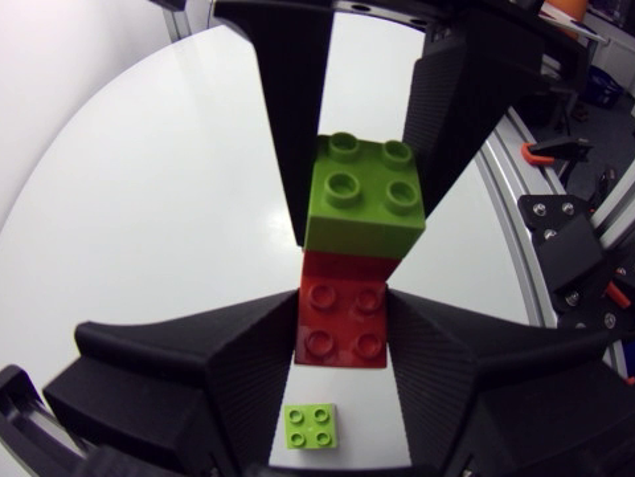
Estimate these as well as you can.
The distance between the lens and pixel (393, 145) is 8.5 cm.
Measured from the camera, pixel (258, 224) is 30.0 cm away.
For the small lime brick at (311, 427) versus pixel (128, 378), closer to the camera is pixel (128, 378).
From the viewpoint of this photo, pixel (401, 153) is 8.5 cm away.
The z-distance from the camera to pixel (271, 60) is 6.5 cm.
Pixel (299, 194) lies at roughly 9.0 cm from the camera.
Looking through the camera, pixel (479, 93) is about 6.6 cm away.
